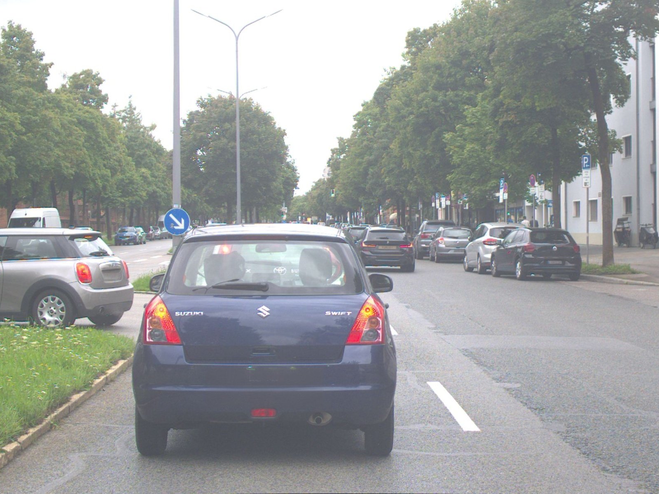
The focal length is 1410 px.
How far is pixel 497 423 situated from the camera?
10904 mm

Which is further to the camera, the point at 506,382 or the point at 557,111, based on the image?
the point at 557,111

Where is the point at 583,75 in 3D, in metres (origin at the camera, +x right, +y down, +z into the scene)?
(6.82, -4.59, 37.89)

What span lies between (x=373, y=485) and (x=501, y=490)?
2.46 ft

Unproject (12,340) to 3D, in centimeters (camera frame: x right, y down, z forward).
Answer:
(-315, 92, 1405)

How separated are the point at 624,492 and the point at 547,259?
1183 inches

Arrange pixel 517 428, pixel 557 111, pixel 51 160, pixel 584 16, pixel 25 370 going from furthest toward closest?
pixel 51 160 → pixel 557 111 → pixel 584 16 → pixel 25 370 → pixel 517 428

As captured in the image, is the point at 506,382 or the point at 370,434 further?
the point at 506,382

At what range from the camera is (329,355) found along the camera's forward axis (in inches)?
340

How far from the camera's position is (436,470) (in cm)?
872

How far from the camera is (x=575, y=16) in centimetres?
3762

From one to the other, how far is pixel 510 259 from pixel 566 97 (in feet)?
16.5

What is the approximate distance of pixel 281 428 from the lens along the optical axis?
8.83m

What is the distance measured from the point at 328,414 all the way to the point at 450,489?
871 mm

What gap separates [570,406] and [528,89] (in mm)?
29496

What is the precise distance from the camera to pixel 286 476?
849 cm

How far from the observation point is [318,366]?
866 centimetres

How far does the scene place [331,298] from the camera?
8.83 meters

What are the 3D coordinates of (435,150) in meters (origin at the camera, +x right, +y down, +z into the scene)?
(4.89, -4.42, 64.67)

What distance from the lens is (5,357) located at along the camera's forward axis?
40.4 feet

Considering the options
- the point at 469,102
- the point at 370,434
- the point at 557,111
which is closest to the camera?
the point at 370,434

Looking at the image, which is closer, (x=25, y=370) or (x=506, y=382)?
(x=25, y=370)

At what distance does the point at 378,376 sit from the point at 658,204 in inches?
2287
